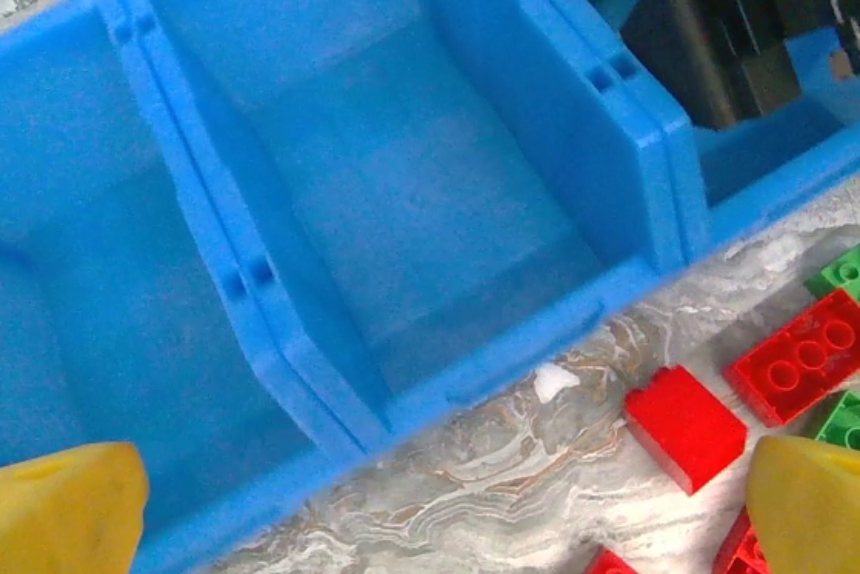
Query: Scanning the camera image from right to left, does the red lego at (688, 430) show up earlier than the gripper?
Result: yes
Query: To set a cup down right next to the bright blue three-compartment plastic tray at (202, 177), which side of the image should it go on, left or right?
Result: left
